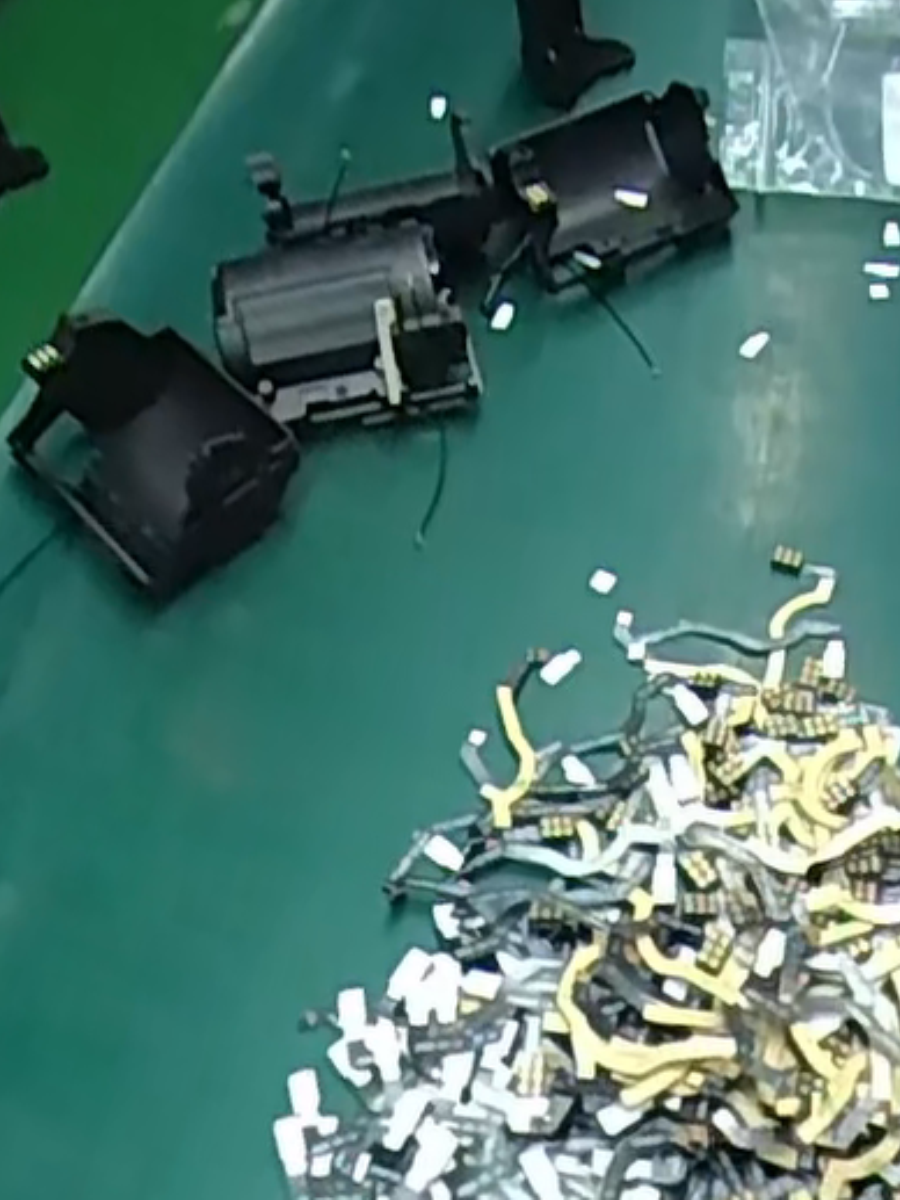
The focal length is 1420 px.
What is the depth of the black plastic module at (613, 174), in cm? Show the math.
Endpoints: (493, 279), (736, 200)
Actual size: about 8.3 cm
Apparent size = sqrt((736 - 493)^2 + (279 - 200)^2) = 256 px
Distance from the camera = focal length * actual size / apparent size = 1420 * 8.3 / 256 = 46.0 cm
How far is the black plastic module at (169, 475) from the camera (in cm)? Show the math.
Endpoints: (45, 341), (250, 547)
Actual size: about 7.9 cm
Apparent size = sqrt((250 - 45)^2 + (547 - 341)^2) = 291 px
Distance from the camera = focal length * actual size / apparent size = 1420 * 7.9 / 291 = 38.5 cm
